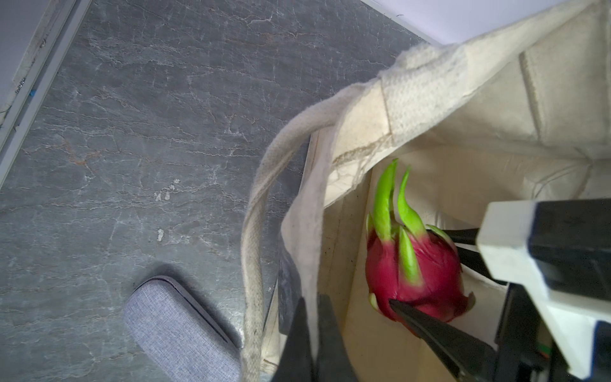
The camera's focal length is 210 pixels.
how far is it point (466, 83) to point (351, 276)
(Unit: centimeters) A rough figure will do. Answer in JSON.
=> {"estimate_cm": 28}
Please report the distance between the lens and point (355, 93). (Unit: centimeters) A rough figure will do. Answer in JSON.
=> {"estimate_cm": 8}
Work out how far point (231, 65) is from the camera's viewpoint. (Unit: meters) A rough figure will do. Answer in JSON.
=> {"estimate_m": 0.33}
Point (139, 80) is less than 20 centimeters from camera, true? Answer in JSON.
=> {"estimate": false}
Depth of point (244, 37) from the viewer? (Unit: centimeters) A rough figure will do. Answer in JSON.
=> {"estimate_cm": 34}
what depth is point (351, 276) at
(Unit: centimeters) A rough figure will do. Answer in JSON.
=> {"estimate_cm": 31}
